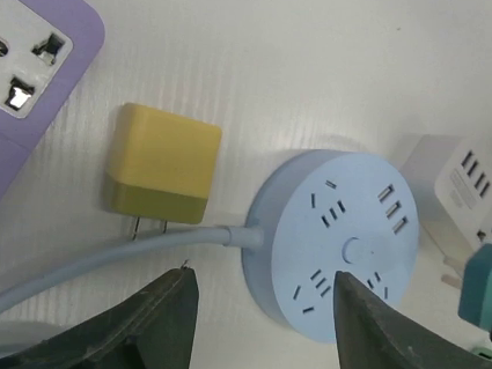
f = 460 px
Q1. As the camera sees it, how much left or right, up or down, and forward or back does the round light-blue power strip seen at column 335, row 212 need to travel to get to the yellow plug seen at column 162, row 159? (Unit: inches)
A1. 3.0 in to the left, 0.8 in up, 2.1 in back

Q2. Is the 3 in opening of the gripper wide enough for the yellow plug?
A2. yes

